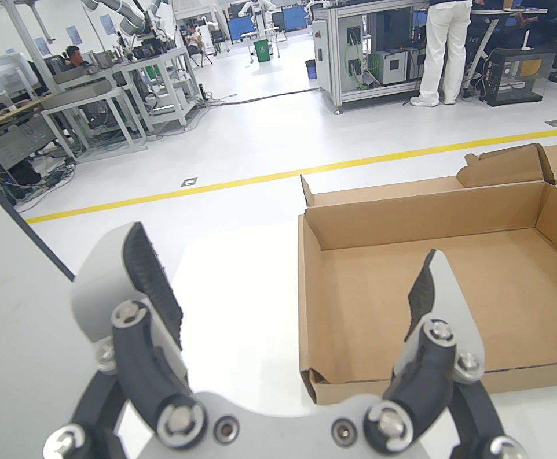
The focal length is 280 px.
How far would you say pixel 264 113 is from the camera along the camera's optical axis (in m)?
3.31

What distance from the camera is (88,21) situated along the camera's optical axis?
3953mm

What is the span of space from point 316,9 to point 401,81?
109.5cm

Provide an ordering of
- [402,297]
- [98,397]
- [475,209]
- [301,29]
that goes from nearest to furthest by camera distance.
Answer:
[98,397]
[402,297]
[475,209]
[301,29]

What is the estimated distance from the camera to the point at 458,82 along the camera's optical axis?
2402mm

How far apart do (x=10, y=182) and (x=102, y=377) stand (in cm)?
390.9

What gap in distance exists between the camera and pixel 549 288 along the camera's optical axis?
0.28m

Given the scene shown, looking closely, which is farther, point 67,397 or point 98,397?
point 67,397

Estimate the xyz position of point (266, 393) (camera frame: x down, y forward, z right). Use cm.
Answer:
(16.2, 26.6, -1.2)

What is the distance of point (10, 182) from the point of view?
279.7cm

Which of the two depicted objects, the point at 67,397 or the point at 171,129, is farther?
the point at 171,129

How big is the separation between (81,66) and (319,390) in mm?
4552

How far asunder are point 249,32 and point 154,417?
7.40 meters

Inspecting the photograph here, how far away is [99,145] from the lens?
3.57 metres

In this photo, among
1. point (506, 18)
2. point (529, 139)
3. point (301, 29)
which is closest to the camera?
point (529, 139)

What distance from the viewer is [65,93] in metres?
3.09

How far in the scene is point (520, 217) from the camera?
34.7cm

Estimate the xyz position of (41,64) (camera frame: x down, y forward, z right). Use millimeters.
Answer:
(-2007, 3230, -2870)

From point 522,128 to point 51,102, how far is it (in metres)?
4.67

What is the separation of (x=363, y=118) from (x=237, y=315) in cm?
276.4

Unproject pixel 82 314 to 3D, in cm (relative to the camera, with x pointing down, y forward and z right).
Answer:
(2.6, 8.2, -6.0)

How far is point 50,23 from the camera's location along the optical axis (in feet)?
12.47
